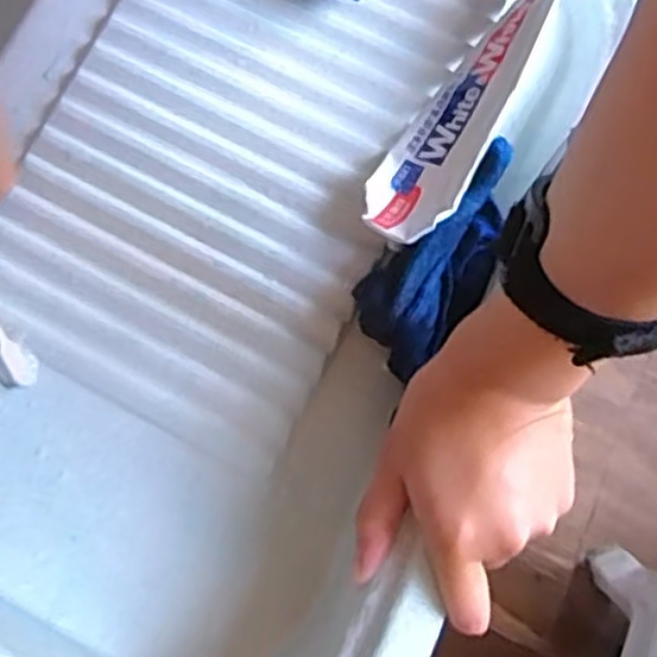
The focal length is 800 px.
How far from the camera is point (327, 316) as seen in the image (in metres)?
0.428

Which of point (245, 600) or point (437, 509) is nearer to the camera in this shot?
point (437, 509)

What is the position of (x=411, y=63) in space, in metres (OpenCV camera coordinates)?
(0.047, -0.148, 0.438)

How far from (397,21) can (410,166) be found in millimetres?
89

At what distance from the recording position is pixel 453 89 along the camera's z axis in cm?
42.5

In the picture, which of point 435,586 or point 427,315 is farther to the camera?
point 427,315

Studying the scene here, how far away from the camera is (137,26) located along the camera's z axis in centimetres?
43.3

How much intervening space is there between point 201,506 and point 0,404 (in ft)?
0.390

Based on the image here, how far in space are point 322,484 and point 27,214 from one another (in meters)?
0.211

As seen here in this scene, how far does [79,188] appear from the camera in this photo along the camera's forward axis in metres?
0.423

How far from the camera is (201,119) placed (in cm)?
43.1

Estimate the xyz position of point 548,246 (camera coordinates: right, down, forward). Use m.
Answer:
(0.068, -0.027, 0.258)

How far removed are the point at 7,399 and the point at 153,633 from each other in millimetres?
138

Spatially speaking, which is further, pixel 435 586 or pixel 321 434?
pixel 321 434

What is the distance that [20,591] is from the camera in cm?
40.3

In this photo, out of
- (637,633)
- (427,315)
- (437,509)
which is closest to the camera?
(437,509)

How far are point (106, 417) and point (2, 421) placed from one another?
0.055 metres

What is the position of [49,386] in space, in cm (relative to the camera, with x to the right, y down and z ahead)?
(-14.9, 3.1, 42.2)

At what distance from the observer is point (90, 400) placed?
42.4 cm

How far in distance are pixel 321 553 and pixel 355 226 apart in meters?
0.167

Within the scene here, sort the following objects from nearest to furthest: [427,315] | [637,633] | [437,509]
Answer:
[437,509], [427,315], [637,633]

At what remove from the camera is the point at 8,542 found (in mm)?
407

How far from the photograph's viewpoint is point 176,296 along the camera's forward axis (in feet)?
1.390
